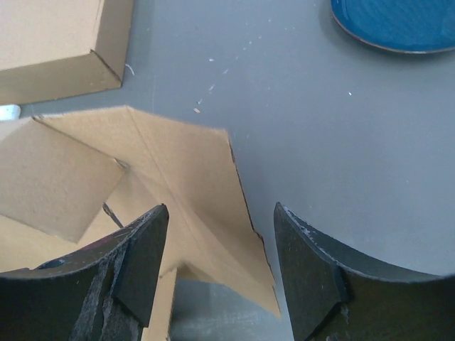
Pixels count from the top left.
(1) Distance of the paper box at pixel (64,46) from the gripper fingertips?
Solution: ~315 millimeters
